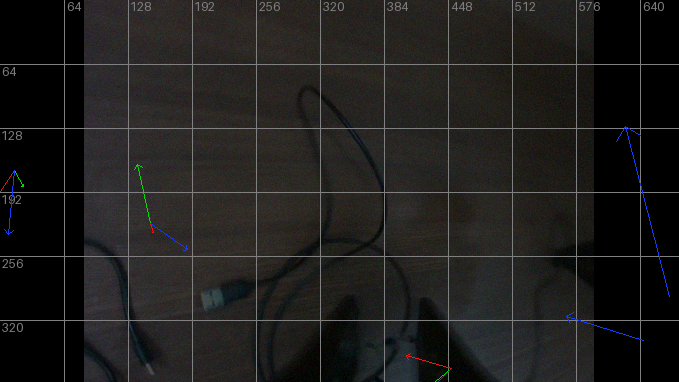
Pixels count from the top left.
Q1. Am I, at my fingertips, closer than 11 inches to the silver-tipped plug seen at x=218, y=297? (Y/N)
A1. Y

